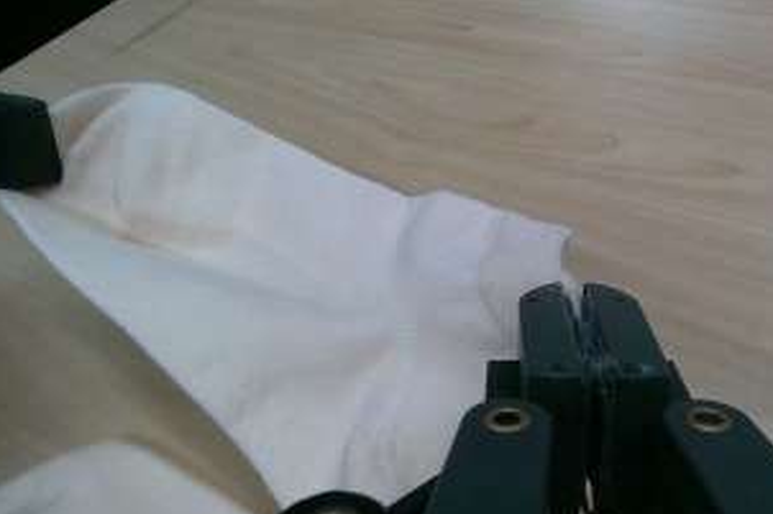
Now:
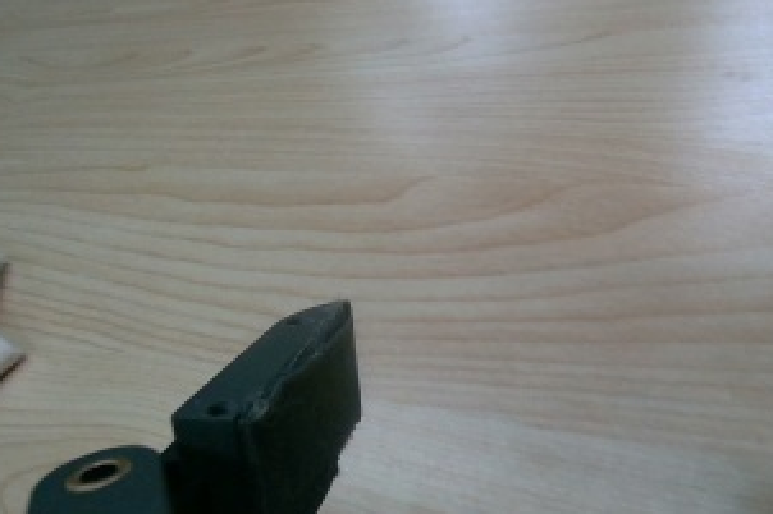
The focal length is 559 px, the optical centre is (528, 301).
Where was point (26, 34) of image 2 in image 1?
[369, 43]
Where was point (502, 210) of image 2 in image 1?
out of view
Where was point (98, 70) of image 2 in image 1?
[485, 134]
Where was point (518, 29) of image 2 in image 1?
out of view
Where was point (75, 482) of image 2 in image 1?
on the gripper
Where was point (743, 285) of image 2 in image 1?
out of view
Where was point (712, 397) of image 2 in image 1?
out of view
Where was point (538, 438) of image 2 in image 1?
out of view
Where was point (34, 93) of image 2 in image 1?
[407, 151]
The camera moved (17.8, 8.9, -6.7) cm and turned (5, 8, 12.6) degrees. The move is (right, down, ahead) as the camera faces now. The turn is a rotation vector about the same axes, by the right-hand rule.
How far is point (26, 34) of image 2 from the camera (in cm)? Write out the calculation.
Same point in image 1: (369, 43)
Lens distortion: small
Corrected for the turn = (369, 43) rotated by (-5, -8, -12.6) degrees = (238, 137)
Shift in x = 238 - 26 = 212 px
Pixels from centre = 238 - 528 = -290 px
Depth = (focal length * move right - pixels from centre * move ahead) / shift = (559 * 17.8 - (-290) * (-6.7)) / 212 = (9950.2 - 1943) / 212 = 8007.2 / 212 = 37.8 cm
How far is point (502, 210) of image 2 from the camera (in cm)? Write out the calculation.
Same point in image 1: out of view, so can't triangulate
Depth by eye ~ 18.2 cm
